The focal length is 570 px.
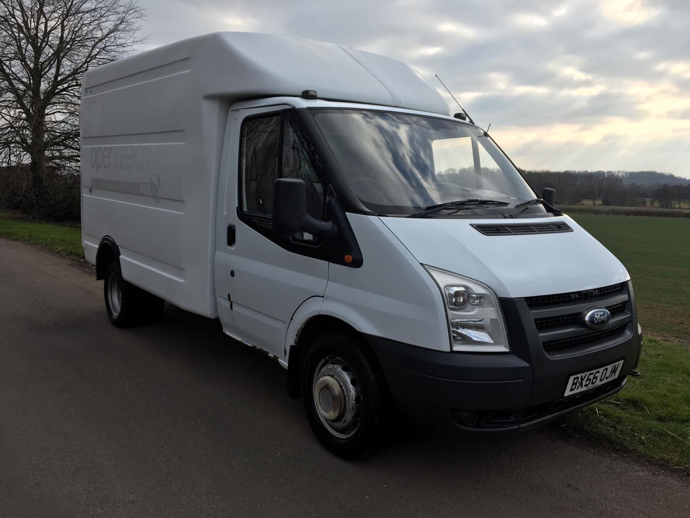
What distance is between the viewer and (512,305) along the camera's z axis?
10.2 ft

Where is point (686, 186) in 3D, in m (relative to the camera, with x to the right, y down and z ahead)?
(44.77, -9.55, 75.38)

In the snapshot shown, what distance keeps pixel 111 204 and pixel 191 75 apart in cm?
247

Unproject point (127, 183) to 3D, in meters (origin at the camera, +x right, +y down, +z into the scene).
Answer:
(-2.34, -0.81, 6.18)

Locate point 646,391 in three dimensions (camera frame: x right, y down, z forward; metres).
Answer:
(2.55, 1.12, 4.87)

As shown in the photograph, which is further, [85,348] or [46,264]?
[46,264]

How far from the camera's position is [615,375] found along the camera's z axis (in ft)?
11.8

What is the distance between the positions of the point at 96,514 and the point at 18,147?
79.6 ft

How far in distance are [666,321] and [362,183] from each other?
10398 millimetres

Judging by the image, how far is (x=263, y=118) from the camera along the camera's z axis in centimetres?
426

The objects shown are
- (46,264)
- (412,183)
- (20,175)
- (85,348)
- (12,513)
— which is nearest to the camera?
(12,513)

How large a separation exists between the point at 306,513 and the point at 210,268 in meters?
2.31

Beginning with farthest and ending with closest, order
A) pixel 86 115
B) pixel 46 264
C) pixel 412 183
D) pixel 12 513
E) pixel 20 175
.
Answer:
pixel 20 175
pixel 46 264
pixel 86 115
pixel 412 183
pixel 12 513

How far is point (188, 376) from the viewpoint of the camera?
209 inches

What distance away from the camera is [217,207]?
4.73 metres

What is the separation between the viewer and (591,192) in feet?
119

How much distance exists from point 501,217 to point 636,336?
1.16 meters

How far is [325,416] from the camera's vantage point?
3818 mm

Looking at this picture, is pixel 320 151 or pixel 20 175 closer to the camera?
pixel 320 151

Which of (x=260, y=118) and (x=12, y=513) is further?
(x=260, y=118)

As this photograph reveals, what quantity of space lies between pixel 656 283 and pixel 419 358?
2049cm

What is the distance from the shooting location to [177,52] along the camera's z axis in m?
5.08

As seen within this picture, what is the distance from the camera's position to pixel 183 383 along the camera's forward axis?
5105 millimetres
